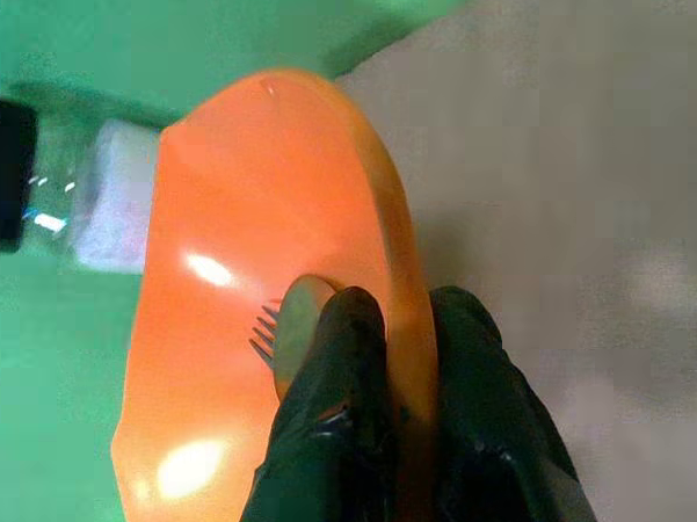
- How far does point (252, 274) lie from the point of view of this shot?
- 20 cm
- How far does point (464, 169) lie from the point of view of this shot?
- 19 cm
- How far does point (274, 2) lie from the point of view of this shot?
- 20 cm
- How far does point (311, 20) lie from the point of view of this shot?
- 21 cm
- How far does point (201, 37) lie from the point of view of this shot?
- 22 cm
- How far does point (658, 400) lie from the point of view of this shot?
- 13 cm
